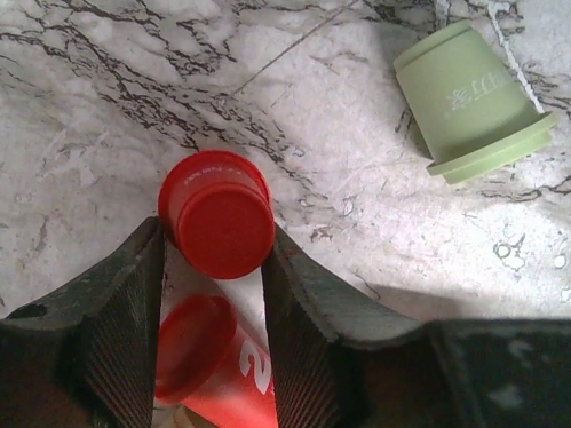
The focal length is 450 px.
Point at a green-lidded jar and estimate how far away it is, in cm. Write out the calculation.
Pixel: (477, 119)
Endpoints: (436, 32), (503, 165)
Size in pixels = sqrt((503 - 436)**2 + (165 - 32)**2) = 149 px
True size ~ 4.2 cm
Distance = focal length * true size / size in pixels = 450 * 4.2 / 149 = 12.7 cm
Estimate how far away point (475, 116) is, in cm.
12.3
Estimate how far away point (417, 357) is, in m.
0.043
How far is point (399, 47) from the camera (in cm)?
15.1
